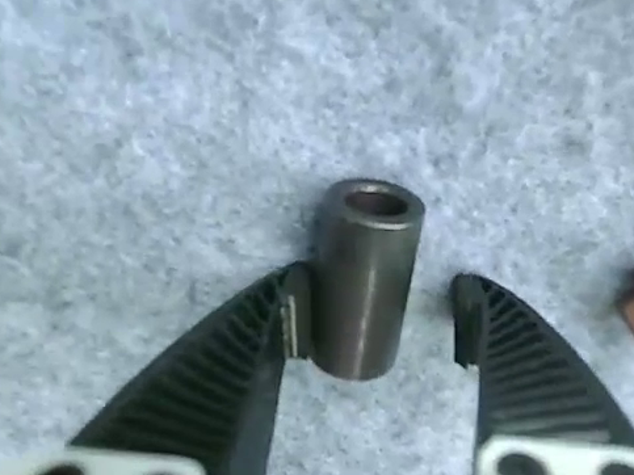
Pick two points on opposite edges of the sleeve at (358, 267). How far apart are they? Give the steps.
Real span ~ 4.1 cm
Edge pixels: (337, 376), (376, 180)
Span in pixels = sqrt((376 - 337)**2 + (376 - 180)**2) = 200 px
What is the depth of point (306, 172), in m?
0.133
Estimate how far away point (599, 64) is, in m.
0.122
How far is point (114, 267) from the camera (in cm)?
14.3
